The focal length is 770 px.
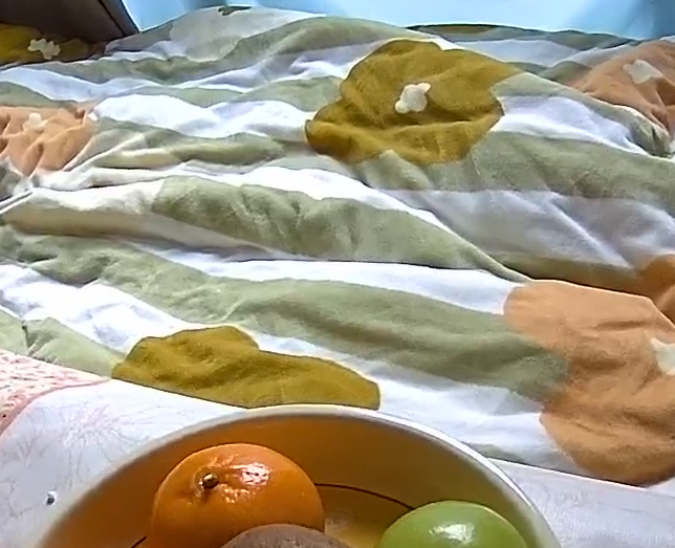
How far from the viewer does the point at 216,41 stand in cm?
127.1

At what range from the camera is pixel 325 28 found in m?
1.117

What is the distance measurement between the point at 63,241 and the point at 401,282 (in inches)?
17.40

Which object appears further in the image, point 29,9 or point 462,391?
point 29,9

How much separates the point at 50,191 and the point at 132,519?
0.750 m

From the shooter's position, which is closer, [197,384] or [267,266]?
[197,384]

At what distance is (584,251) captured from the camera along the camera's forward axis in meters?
0.700

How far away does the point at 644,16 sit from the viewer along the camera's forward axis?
4.267 ft

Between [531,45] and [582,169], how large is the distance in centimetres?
46.2

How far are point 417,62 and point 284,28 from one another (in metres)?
0.287

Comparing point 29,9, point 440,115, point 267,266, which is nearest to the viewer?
point 267,266

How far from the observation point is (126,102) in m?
1.110

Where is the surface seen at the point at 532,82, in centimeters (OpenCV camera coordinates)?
(22.3, -22.3, 85.9)

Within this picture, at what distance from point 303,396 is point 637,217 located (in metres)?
0.358

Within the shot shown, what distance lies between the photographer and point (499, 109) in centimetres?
84.6

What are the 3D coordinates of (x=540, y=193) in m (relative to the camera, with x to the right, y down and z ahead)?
(0.198, -0.082, 0.748)

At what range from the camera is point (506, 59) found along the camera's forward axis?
1083 mm

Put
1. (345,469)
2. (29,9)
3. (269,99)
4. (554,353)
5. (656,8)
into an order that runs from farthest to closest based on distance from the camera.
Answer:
1. (29,9)
2. (656,8)
3. (269,99)
4. (554,353)
5. (345,469)

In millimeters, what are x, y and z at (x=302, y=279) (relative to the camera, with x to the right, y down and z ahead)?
(-33, 5, 745)

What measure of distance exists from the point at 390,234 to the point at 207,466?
1.765 ft

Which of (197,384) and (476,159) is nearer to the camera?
(197,384)

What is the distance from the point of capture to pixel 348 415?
296mm

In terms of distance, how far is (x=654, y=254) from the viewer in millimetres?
678
